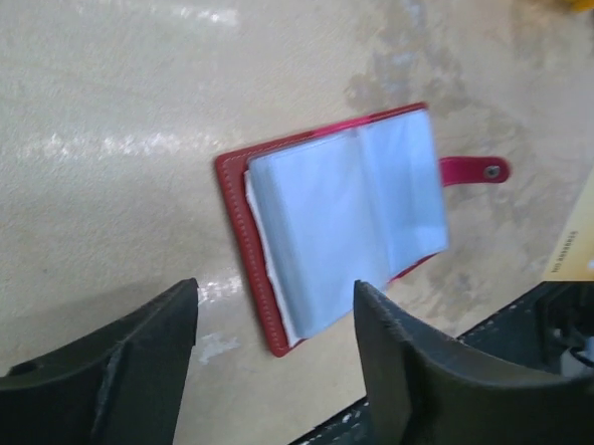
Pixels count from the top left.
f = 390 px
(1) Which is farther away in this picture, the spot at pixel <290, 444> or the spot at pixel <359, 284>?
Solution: spot at pixel <290, 444>
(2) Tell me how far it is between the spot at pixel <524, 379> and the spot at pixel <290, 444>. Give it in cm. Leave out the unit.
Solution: 18.5
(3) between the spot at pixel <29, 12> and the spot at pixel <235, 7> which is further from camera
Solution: spot at pixel <235, 7>
